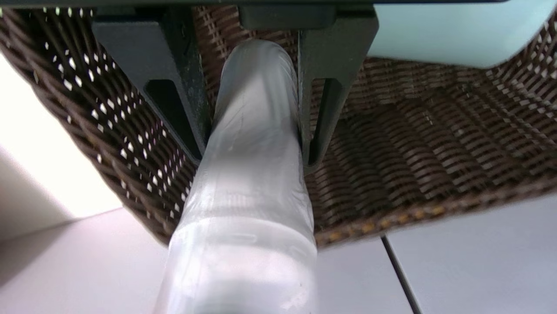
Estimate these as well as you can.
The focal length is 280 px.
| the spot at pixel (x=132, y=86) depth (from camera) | 156 mm |
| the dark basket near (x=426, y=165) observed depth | 183 mm |
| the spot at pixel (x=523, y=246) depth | 143 mm |
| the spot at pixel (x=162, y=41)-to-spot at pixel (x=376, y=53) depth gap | 61 mm |
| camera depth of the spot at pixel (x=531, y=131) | 177 mm |
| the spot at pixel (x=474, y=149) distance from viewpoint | 180 mm |
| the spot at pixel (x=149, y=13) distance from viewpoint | 82 mm |
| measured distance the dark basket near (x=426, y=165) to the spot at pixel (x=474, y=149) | 32 mm |
